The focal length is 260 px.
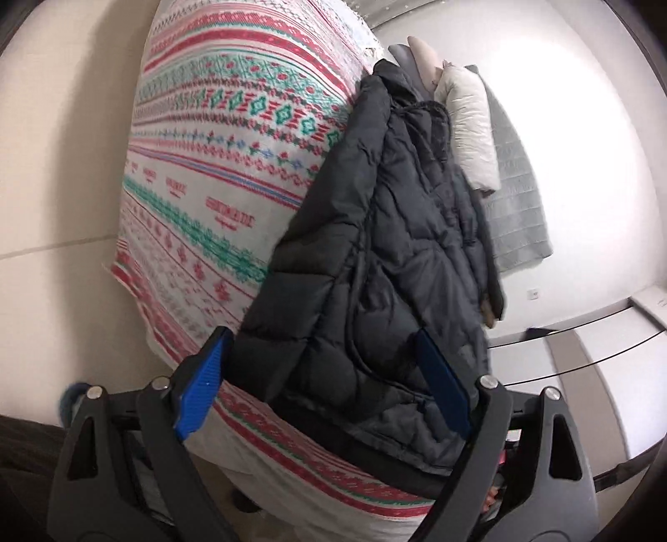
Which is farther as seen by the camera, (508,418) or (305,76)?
(305,76)

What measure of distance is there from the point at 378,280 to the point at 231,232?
0.09 metres

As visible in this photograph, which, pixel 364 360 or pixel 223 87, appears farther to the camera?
pixel 223 87

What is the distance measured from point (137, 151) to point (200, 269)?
201 millimetres

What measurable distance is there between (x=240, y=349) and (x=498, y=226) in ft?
7.54

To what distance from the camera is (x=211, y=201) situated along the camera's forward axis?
158 millimetres

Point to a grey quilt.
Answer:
[517,217]

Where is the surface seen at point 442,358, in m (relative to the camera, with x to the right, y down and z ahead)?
(0.044, 0.036, 0.086)

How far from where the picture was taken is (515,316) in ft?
6.37

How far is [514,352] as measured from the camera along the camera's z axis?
179.6cm

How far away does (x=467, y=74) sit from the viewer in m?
1.19

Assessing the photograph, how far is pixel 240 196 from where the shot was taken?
5.88 inches

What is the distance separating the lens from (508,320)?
199.7cm

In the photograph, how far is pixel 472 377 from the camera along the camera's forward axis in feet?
0.24

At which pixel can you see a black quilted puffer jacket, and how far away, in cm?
(388, 259), 13.1 cm

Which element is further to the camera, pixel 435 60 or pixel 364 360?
pixel 435 60

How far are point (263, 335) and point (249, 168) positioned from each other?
0.10 metres

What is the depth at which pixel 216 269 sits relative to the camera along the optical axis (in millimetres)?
161

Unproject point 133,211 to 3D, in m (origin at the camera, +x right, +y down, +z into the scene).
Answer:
(-0.239, -0.065, 0.248)
